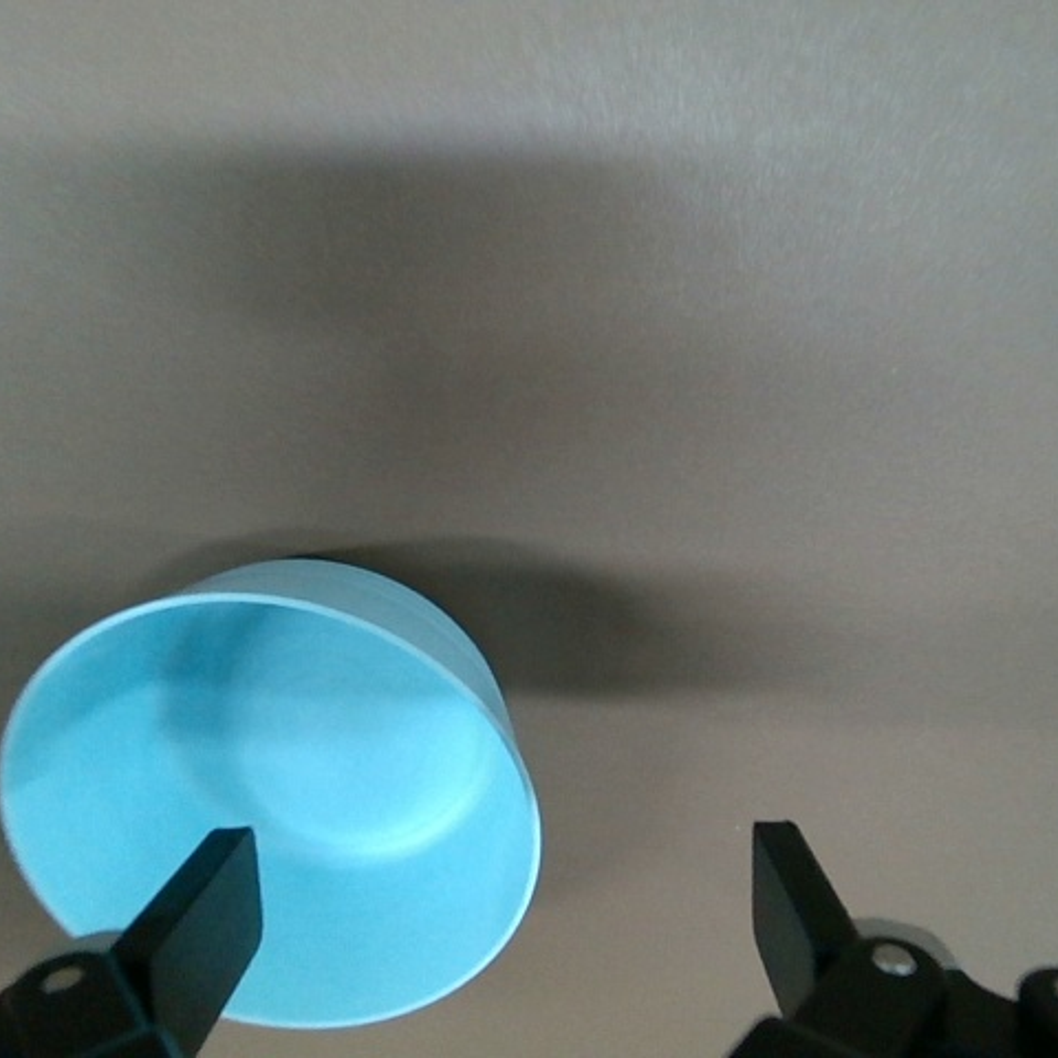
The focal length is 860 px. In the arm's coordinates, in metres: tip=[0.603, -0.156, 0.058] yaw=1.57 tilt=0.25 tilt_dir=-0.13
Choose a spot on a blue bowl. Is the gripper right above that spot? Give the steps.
Blue bowl: at (274, 796)
Spot straight below the gripper: (526, 678)
Error right in the image ≈ -0.070 m
Error up in the image ≈ -0.036 m
Image right, in the arm's axes = (cos(yaw), sin(yaw)) = (cos(1.57), sin(1.57)) = (0.001, 1.000)
Image up, in the arm's axes = (-sin(yaw), cos(yaw)) = (-1.000, 0.001)
Move = error right · image right + error up · image up = -0.070 · (0.001, 1.000) + (-0.036) · (-1.000, 0.001) = (0.036, -0.070) m
New position = tip + move = (0.603, -0.156) + (0.036, -0.070) = (0.639, -0.226) m
Length of the move = √(0.036² + (-0.070)²) = 0.079 m
Lined up (within 0.02 m)? 0.079 ≥ 0.02, so no
